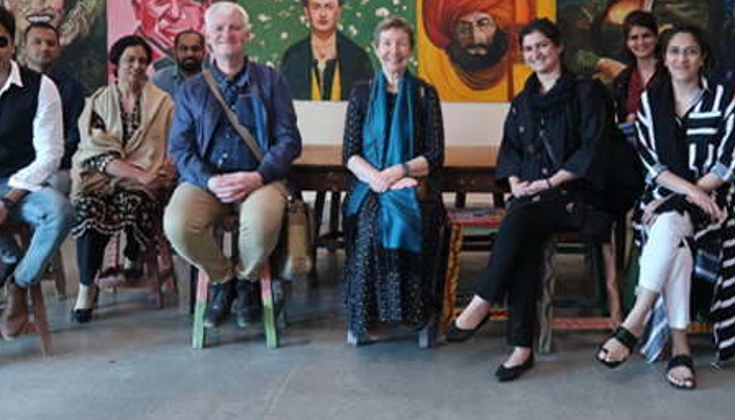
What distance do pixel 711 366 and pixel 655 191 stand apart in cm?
72

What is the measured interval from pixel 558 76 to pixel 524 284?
0.89 m

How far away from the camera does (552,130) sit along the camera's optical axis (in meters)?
3.55

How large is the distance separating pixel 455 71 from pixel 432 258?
9.09 feet

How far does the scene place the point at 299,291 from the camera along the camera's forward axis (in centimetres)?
467

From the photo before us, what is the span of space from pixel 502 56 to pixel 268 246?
3109 mm

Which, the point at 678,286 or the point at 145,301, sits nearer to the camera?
the point at 678,286

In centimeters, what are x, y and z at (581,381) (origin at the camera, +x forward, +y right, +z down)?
(321, 80, 64)

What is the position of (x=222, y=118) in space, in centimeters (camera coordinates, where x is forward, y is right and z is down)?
(383, -64, -40)

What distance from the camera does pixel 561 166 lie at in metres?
3.53

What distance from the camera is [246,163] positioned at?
3835 mm

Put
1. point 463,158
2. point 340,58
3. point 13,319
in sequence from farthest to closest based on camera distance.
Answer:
1. point 340,58
2. point 463,158
3. point 13,319

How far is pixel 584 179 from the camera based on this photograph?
11.4 ft

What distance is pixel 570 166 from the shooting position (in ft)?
11.4

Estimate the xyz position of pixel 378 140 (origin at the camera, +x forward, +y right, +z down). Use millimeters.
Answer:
(3702, 47, -301)

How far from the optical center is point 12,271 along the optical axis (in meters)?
3.96

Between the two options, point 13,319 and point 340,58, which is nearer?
point 13,319

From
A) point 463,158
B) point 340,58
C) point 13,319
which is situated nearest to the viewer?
point 13,319

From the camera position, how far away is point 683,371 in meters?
3.14

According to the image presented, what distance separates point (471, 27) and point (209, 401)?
12.6 feet

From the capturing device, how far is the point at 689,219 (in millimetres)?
3284

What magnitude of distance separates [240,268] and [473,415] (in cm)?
134

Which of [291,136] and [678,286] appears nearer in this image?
[678,286]
